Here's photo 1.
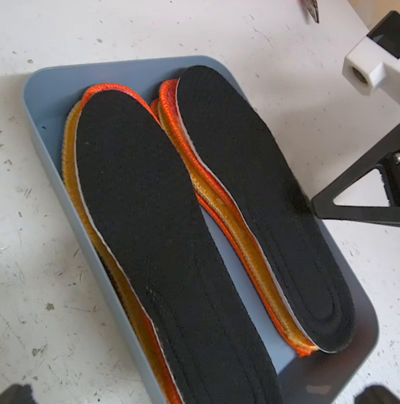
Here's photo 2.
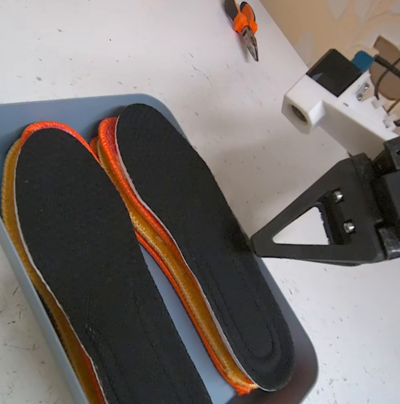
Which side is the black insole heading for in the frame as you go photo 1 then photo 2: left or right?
Left.
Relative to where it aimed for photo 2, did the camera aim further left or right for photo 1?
Left.
